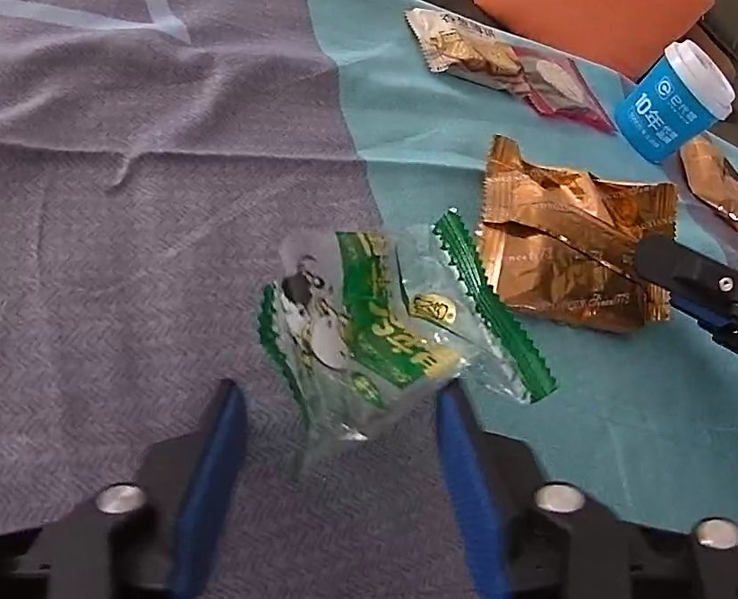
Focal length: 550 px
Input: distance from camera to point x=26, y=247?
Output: Depth: 4.5 inches.
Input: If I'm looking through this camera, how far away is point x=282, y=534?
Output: Depth: 4.5 inches.
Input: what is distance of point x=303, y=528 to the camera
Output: Somewhere near 4.7 inches.
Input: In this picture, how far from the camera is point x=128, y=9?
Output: Close to 6.6 inches.
